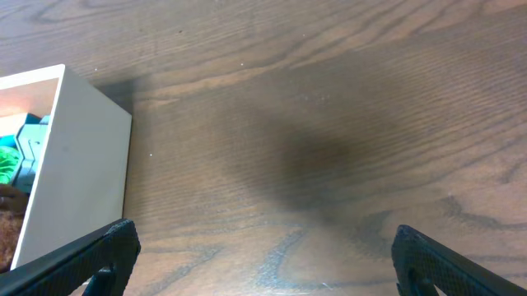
Tell me if the brown plush toy is further right than the fingers. Answer: no
How far does the hand have to reach forward to get level with the brown plush toy (inches)? Answer: 4.4 inches
